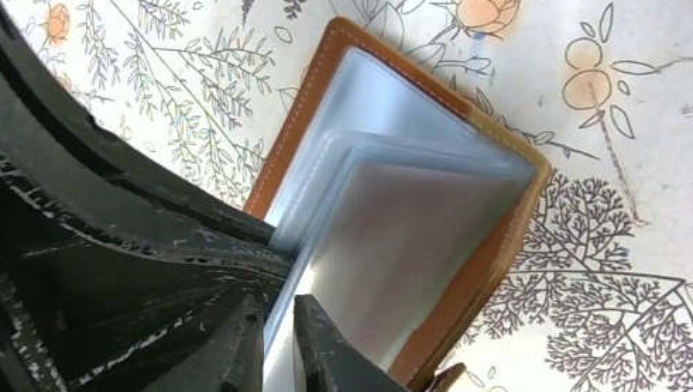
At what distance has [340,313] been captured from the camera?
0.174 meters

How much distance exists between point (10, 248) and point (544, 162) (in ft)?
0.475

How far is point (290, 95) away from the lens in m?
0.236

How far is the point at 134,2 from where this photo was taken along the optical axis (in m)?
0.272

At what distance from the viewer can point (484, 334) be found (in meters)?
0.209

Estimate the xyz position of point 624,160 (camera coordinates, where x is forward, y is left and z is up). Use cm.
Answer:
(18.1, -7.7, 1.0)

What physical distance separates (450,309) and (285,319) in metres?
0.050

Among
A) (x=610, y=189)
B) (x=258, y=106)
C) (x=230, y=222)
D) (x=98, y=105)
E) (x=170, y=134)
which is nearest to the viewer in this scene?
(x=230, y=222)

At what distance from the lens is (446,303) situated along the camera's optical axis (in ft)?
0.598

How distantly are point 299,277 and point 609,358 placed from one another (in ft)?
0.326

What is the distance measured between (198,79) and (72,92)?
88 mm

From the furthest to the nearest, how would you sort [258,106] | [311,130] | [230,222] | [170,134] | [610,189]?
1. [170,134]
2. [258,106]
3. [311,130]
4. [610,189]
5. [230,222]

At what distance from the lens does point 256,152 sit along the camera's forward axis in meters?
0.248

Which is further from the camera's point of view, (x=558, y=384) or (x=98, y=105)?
(x=98, y=105)

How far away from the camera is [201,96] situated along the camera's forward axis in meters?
0.259

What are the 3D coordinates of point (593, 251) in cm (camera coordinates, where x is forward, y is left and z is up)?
(18.8, -7.2, -1.7)

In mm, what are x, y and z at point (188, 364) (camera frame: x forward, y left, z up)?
(97, 26, -28)

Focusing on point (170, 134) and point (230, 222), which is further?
point (170, 134)

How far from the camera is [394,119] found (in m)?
0.198

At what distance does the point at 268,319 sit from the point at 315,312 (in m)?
0.039

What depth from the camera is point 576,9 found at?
0.183m

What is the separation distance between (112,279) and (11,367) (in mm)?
28

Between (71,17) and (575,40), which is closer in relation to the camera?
(575,40)
